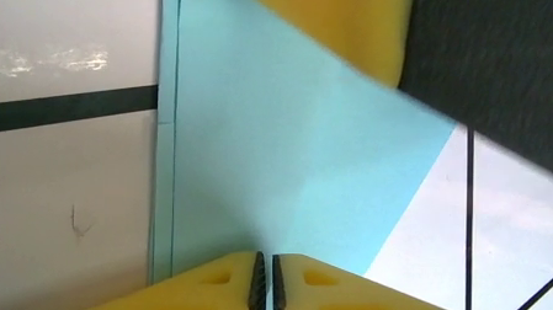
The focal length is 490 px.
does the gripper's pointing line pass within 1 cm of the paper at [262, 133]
No.
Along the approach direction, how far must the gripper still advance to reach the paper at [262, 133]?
0.6 in.
